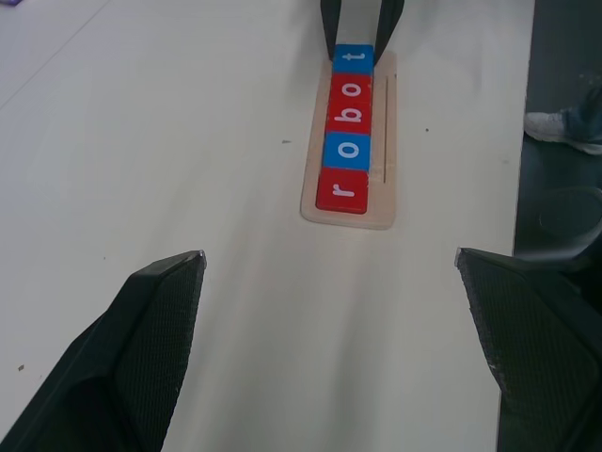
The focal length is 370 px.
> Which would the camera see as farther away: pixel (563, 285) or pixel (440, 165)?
Pixel (440, 165).
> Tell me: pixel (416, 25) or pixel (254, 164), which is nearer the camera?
Pixel (254, 164).
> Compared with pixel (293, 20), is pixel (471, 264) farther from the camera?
No.
